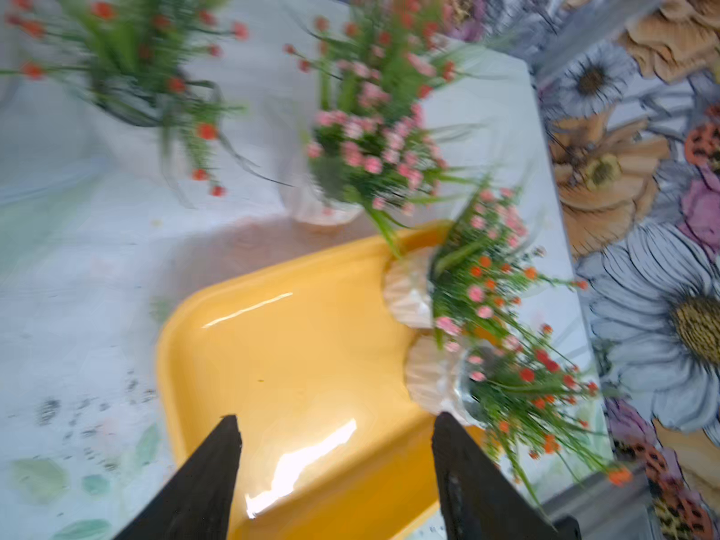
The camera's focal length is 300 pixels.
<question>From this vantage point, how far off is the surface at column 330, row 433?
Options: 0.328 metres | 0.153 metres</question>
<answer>0.328 metres</answer>
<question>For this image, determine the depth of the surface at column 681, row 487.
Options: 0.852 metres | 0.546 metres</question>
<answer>0.546 metres</answer>
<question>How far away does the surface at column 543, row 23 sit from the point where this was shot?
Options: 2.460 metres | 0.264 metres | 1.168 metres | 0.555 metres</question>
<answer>0.555 metres</answer>
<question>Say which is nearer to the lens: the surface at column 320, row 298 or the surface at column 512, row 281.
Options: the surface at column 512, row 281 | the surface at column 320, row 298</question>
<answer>the surface at column 512, row 281</answer>
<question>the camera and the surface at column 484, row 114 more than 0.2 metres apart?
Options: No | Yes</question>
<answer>Yes</answer>
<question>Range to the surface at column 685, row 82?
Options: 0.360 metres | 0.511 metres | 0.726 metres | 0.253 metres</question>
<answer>0.511 metres</answer>
